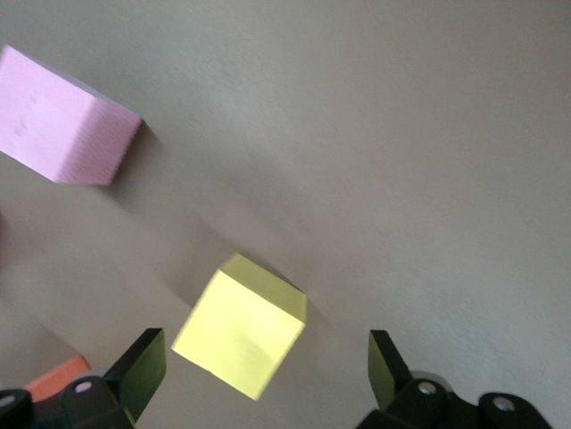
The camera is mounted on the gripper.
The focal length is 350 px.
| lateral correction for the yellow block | left |
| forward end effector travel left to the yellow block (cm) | 4.8 |
